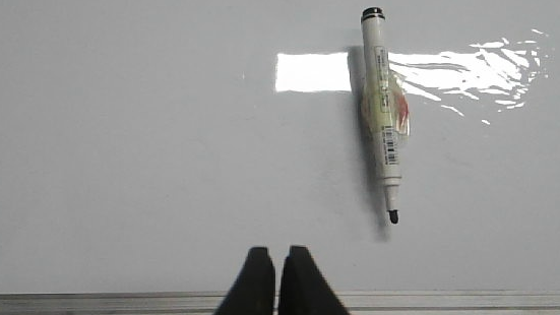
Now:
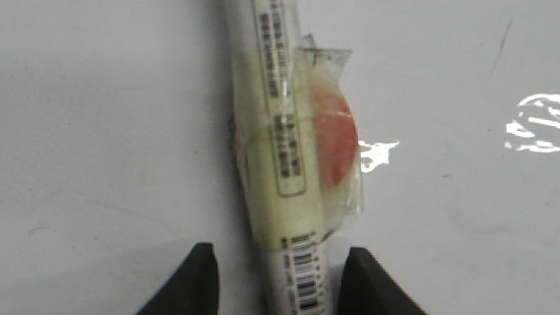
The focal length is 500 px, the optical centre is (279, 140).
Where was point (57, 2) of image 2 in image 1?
[304, 52]
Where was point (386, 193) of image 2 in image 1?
[415, 137]
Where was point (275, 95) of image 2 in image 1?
[381, 79]
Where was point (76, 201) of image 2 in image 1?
[298, 116]
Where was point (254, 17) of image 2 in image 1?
[375, 56]
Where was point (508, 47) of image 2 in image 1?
[470, 94]
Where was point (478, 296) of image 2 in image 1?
[451, 185]
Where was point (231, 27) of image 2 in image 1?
[367, 61]
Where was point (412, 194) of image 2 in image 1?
[426, 140]
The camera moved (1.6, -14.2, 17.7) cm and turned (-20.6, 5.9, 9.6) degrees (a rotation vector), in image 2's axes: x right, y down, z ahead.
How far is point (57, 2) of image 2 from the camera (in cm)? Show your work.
Same point in image 1: (304, 52)
Lens distortion: small
Without the rotation = (304, 52) rotated by (20.6, -5.9, -9.6) degrees = (218, -154)
Disparity in x = 218 - 57 = 161 px
Pixels from centre = 218 - 279 = -61 px
Depth = (focal length · move right - pixels from centre · move ahead) / disparity = (500 · 1.6 - (-61) · 17.7) / 161 = (800 - (-1079.7)) / 161 = 1879.7 / 161 = 11.7 cm
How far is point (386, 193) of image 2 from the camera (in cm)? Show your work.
Same point in image 1: (415, 137)
Lens distortion: small
Without the rotation = (415, 137) rotated by (20.6, -5.9, -9.6) degrees = (351, -69)
Disparity in y = -69 - 193 = -262 px
Pixels from centre = -69 - 140 = -209 px
Depth = (focal length · move down - pixels from centre · move ahead) / disparity = (500 · (-14.2) - (-209) · 17.7) / (-262) = (-7100 - (-3699.3)) / (-262) = -3400.7 / (-262) = 13.0 cm
